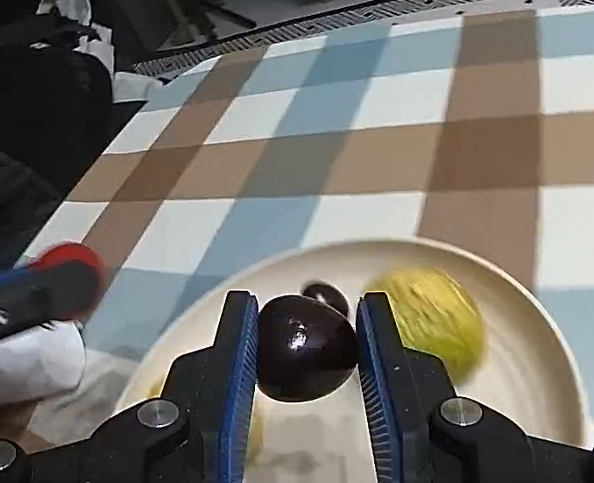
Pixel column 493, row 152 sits 294 mm from the camera.
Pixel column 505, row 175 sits 279 mm from the camera.
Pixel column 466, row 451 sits 75 mm from the camera.
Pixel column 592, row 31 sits 333 mm from the camera.
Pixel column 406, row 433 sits 79 mm from the camera.
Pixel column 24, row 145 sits 640 mm from the camera.
